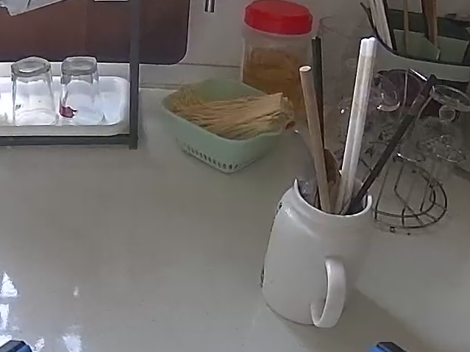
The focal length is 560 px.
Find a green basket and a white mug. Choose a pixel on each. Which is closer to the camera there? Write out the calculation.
Green basket: at (217, 151), depth ≈ 65.6 cm
White mug: at (315, 254), depth ≈ 45.9 cm
Compare the depths: 45.9 < 65.6
Closer to the camera: white mug
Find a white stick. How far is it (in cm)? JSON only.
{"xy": [368, 48], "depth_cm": 45.4}
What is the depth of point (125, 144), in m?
0.718
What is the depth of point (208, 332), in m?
0.499
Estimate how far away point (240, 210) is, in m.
0.640
